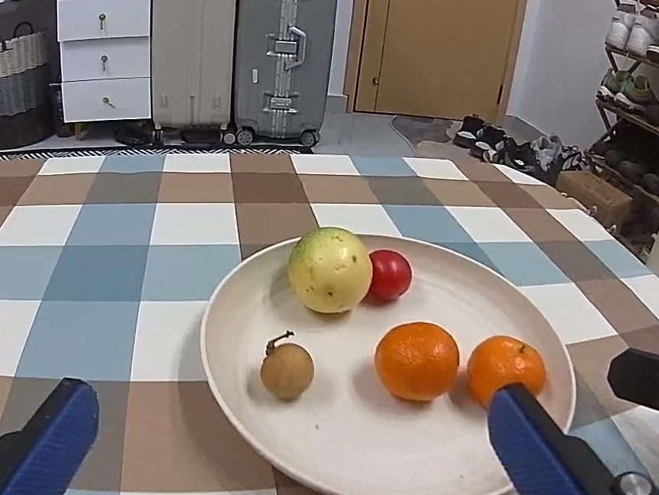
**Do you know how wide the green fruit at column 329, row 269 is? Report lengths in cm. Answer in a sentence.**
The green fruit at column 329, row 269 is approximately 5.7 cm in width.

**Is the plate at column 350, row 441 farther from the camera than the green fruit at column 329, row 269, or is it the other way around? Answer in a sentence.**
From the camera's viewpoint, the farther of the plate at column 350, row 441 and the green fruit at column 329, row 269 is the green fruit.

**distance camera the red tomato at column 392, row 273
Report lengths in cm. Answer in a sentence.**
The red tomato at column 392, row 273 sits 32.8 cm from the camera.

